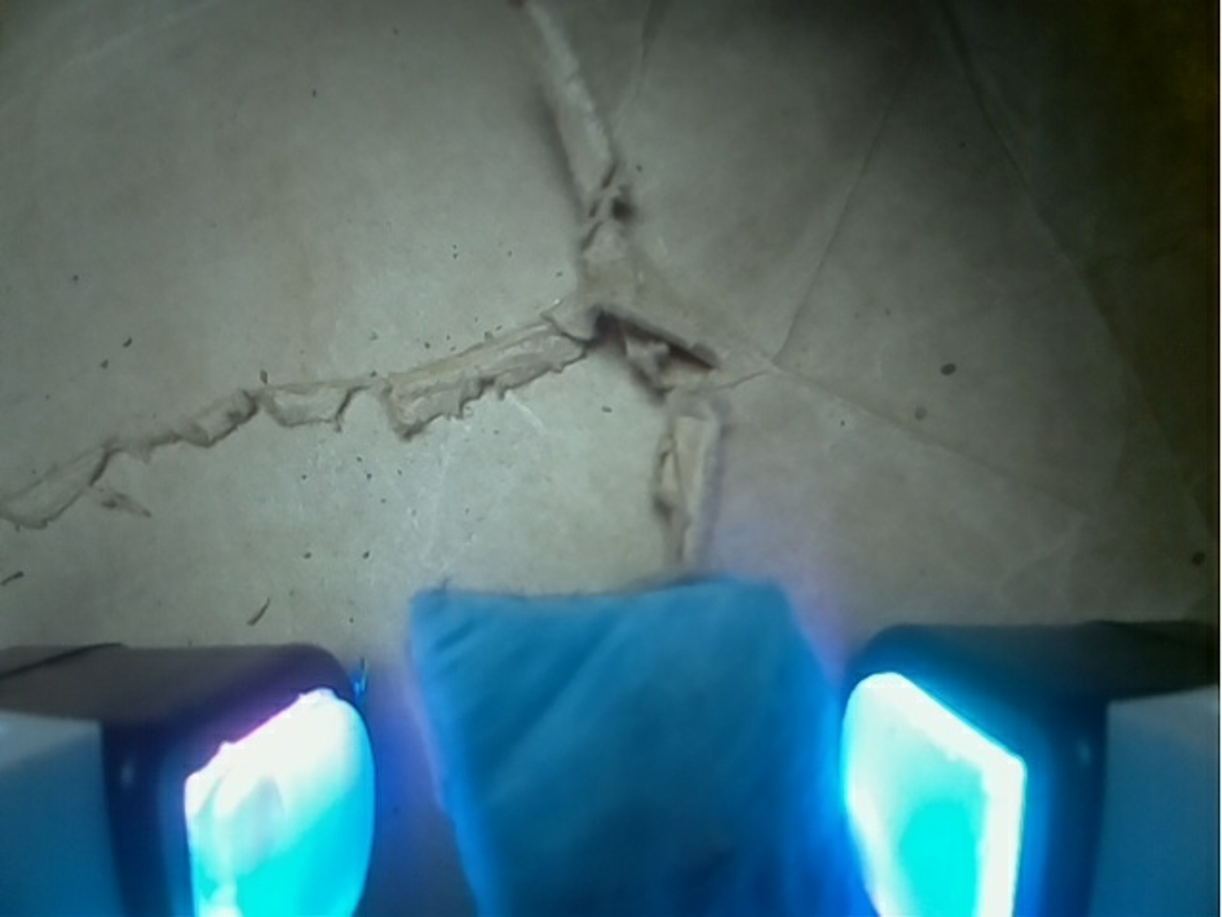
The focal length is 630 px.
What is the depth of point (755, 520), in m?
0.065
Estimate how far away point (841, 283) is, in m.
0.069
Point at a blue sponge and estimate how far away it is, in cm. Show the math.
Pixel: (634, 746)
Edge pixels: (438, 761), (835, 745)
Size in pixels = √((835 - 438)² + (761 - 745)²) = 397 px
Real size ≈ 4.1 cm
Depth = focal length × real size / size in pixels = 630 × 4.1 / 397 = 6.5 cm
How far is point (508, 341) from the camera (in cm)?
6.8
